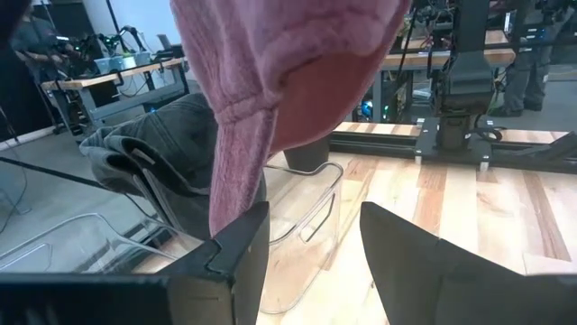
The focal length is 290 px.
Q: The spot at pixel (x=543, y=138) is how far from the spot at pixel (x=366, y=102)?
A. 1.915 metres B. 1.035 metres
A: A
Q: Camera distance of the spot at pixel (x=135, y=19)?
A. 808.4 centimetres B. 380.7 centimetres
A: B
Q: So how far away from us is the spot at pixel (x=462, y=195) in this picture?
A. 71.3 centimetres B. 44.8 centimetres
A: B
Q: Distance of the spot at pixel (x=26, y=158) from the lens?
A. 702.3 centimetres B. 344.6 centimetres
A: B
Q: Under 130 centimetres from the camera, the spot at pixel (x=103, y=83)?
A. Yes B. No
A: B
